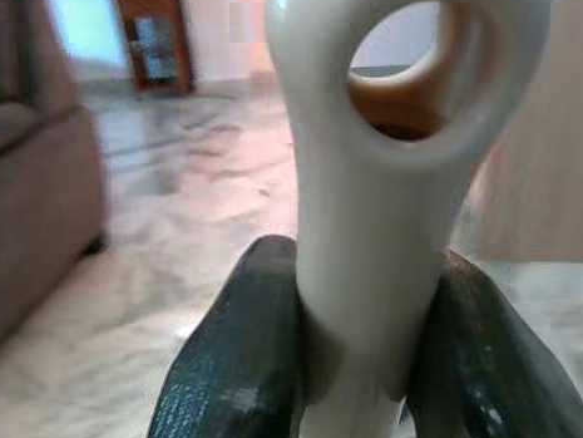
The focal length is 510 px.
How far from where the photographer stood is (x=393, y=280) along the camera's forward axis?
0.215 feet

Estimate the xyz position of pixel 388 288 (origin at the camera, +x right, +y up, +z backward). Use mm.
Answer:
(13, -9, -66)

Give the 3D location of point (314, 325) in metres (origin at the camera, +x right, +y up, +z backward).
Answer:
(0.003, -0.015, -0.072)

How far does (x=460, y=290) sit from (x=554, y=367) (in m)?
0.02

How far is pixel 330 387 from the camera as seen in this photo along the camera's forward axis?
0.08m

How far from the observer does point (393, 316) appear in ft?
0.23

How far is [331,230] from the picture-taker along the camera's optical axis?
64 millimetres

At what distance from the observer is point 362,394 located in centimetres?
8.1

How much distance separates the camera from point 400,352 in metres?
0.07

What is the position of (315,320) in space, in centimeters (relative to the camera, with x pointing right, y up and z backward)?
(0.3, -1.4, -7.2)

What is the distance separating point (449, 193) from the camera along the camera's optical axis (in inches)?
2.46

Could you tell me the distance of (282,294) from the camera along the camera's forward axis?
72 millimetres

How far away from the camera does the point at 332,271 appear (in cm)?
6.6
